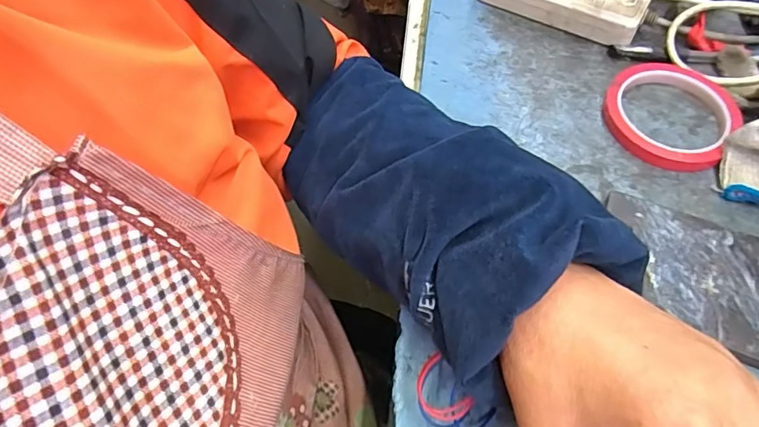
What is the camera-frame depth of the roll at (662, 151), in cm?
39.8
